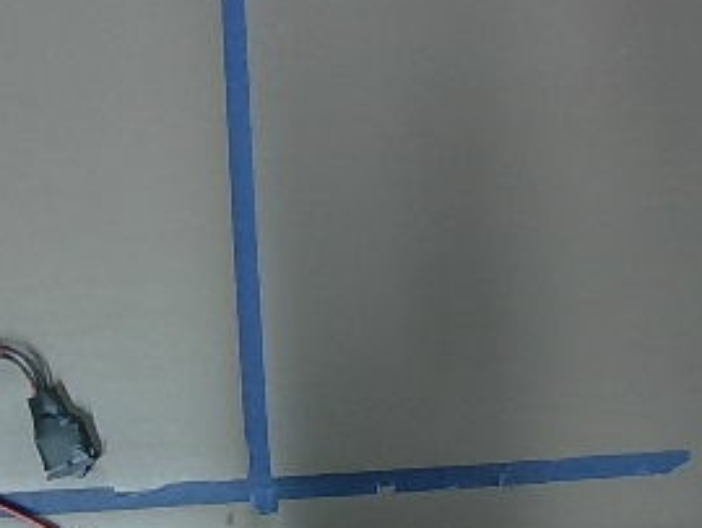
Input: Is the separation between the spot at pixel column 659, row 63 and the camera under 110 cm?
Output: Yes.
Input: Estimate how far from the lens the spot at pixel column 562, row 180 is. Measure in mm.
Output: About 527 mm.
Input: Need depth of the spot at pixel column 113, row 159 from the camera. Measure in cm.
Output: Estimated at 51.0 cm.
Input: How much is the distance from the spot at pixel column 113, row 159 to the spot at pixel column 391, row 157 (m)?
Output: The distance is about 0.118 m.
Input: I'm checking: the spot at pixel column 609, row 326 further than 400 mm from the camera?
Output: Yes.
